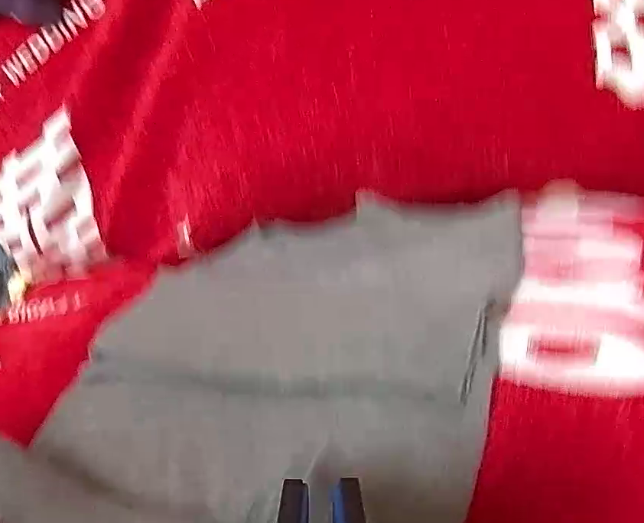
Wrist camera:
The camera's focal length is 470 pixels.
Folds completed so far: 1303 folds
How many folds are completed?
1303 folds.
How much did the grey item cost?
Can't tell from the photo.
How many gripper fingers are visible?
Two.
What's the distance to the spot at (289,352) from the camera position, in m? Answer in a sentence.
In this image, the depth of the spot at (289,352) is roughly 0.321 metres.
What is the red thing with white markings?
It is a piece of red fabric with white characters and lettering.
